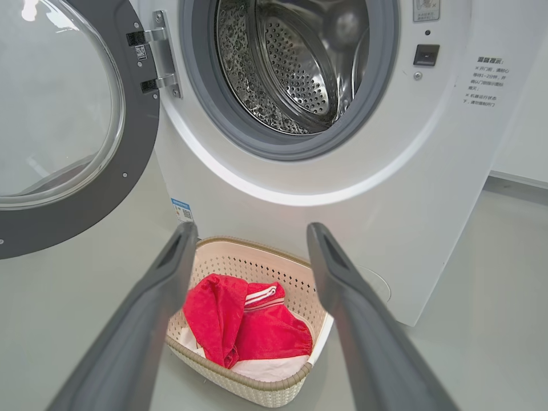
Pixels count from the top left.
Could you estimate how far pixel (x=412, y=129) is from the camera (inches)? 13.8 inches
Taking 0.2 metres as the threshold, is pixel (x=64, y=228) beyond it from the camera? yep
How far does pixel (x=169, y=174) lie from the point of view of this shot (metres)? 0.608 metres
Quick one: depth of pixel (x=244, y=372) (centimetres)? 43.0 centimetres
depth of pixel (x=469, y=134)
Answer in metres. 0.315 metres
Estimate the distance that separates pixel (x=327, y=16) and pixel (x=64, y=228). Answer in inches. 26.6 inches
